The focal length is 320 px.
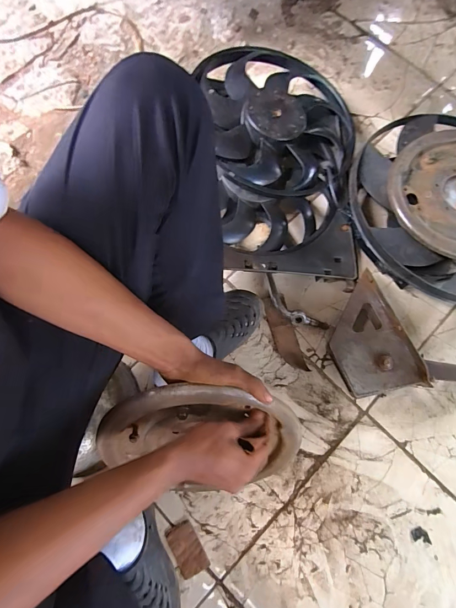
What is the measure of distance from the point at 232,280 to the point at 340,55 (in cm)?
67.1

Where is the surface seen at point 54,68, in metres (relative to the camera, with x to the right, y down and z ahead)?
(-0.443, -0.606, 0.888)

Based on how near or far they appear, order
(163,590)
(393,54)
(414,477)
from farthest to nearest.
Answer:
(393,54) > (414,477) > (163,590)

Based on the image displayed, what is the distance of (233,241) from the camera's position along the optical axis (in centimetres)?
66.6

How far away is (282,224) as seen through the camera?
724mm

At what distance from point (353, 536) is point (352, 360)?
1.031 ft

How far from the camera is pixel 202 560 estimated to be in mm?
545

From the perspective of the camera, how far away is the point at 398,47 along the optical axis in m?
0.809

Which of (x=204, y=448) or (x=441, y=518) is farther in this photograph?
(x=441, y=518)

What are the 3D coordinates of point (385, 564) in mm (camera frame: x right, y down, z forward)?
(278, 462, 516)

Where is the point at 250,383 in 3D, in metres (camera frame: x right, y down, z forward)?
(0.029, 0.103, 0.395)

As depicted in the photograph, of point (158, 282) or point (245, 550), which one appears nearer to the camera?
point (158, 282)

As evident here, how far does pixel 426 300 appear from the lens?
64.6 centimetres

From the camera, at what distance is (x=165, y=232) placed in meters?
0.414

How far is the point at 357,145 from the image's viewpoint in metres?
0.785

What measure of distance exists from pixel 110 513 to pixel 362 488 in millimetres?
460

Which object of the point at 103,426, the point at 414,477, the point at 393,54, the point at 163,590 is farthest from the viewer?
the point at 393,54

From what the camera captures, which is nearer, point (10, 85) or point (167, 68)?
point (167, 68)

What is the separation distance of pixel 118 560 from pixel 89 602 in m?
0.068

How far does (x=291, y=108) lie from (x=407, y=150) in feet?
0.831

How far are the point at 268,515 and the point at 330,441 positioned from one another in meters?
0.176

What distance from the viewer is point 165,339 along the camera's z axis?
0.389 m

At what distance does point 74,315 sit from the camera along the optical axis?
1.180 feet
